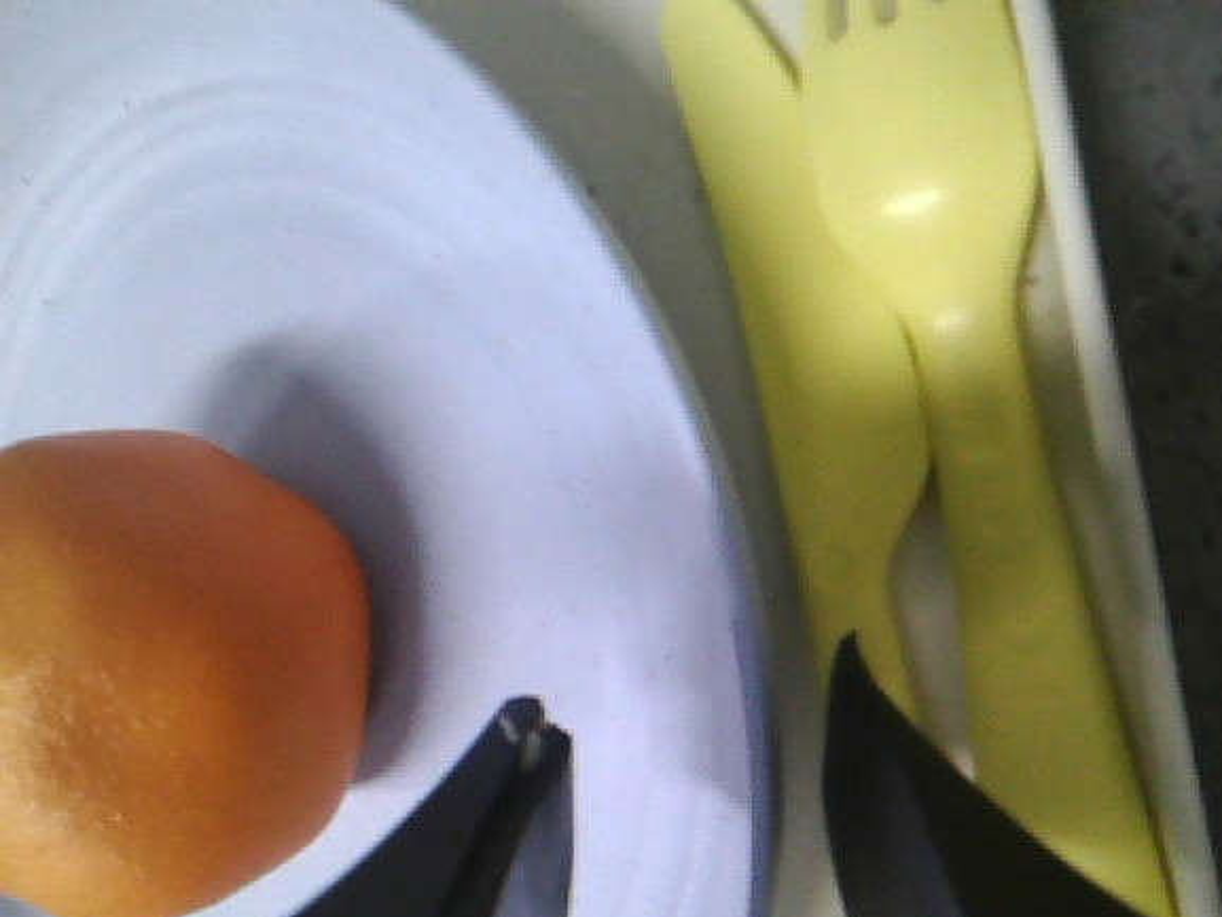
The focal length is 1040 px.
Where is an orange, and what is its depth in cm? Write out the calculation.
Position in the image: (185, 636)
Endpoints: (185, 437), (185, 911)
Size in the image = 911 - 437 = 474 px
Actual size ≈ 6.7 cm
Depth = focal length · actual size / size in the image = 1040 · 6.7 / 474 = 14.7 cm
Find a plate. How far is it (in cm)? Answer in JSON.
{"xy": [289, 242], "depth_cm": 17.6}
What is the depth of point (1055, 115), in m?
0.114
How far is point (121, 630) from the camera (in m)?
0.132
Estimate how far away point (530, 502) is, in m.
0.157
